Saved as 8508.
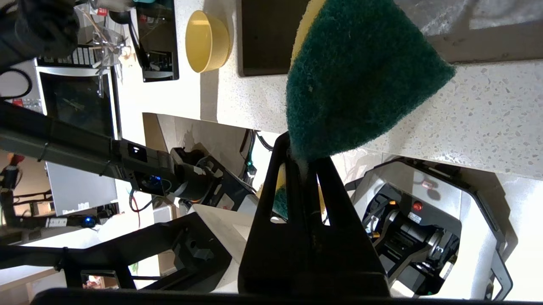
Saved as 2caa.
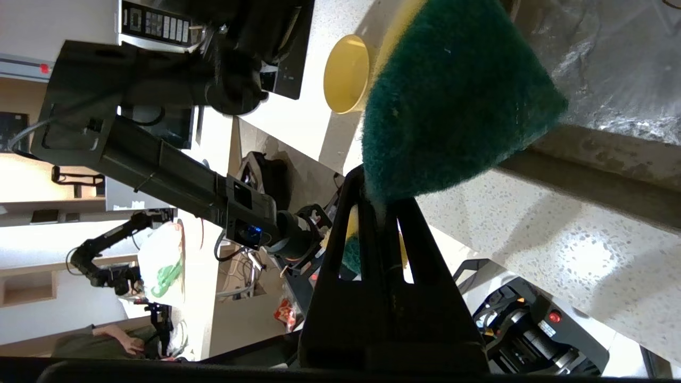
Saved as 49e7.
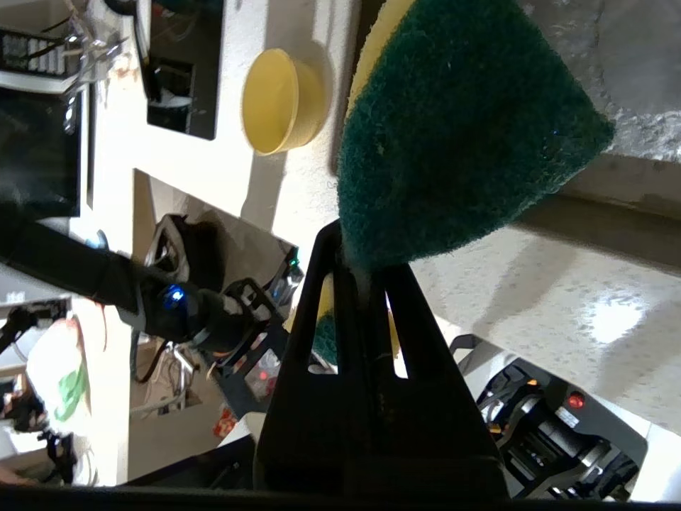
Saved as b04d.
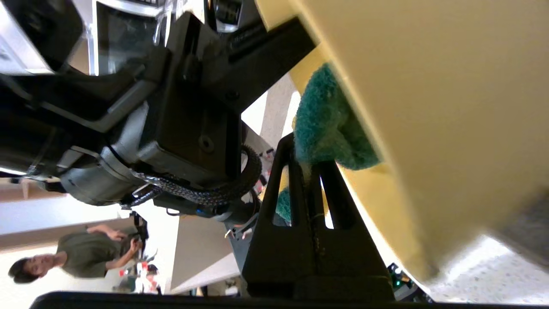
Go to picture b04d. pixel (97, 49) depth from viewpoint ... 1.04 metres
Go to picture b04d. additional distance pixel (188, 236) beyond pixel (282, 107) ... 1.41 metres
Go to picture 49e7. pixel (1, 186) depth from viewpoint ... 1.14 metres
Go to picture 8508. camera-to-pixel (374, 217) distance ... 1.07 metres
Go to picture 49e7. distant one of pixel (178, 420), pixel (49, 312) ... Pixel (178, 420)
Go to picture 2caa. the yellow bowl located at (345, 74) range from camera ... 0.60 metres
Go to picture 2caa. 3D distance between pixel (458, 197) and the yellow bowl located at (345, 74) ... 0.31 metres
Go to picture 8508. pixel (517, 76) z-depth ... 0.24 metres
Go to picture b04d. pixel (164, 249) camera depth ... 1.49 metres
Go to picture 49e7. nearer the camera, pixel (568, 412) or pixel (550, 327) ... Pixel (550, 327)
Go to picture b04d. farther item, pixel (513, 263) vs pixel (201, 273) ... Pixel (201, 273)
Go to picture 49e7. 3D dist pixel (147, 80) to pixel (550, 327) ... 0.87 metres
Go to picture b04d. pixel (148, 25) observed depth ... 1.05 metres
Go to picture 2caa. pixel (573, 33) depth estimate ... 0.50 metres
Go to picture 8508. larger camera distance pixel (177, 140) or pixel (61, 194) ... Pixel (177, 140)
